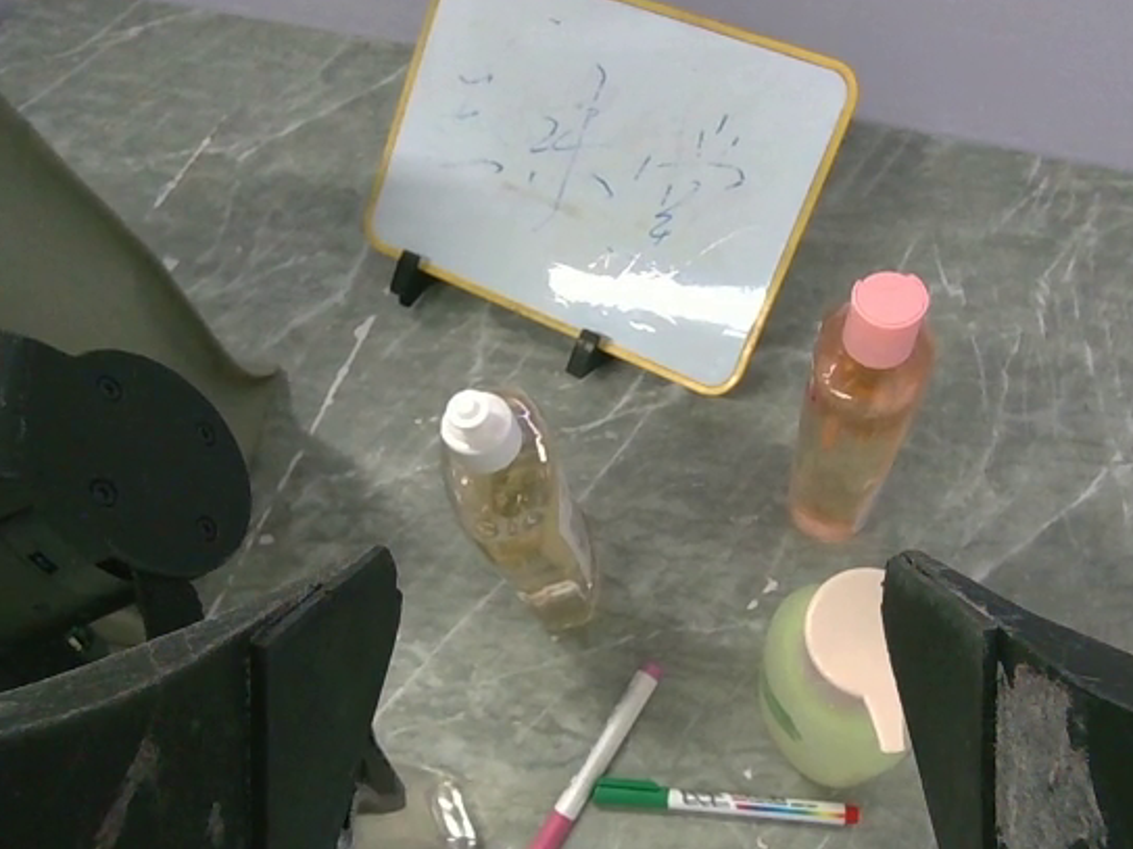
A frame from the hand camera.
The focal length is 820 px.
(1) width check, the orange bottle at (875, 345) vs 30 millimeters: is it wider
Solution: yep
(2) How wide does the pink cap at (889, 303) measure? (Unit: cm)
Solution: Approximately 2.9 centimeters.
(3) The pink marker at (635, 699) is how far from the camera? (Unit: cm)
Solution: The camera is 45.8 centimeters from the pink marker at (635, 699).
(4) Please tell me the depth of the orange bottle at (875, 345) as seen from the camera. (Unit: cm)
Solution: About 33.7 centimeters.
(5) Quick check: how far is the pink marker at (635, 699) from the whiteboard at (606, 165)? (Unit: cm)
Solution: It comes to 33.2 centimeters.
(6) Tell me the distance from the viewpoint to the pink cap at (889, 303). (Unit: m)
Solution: Roughly 0.329 meters.
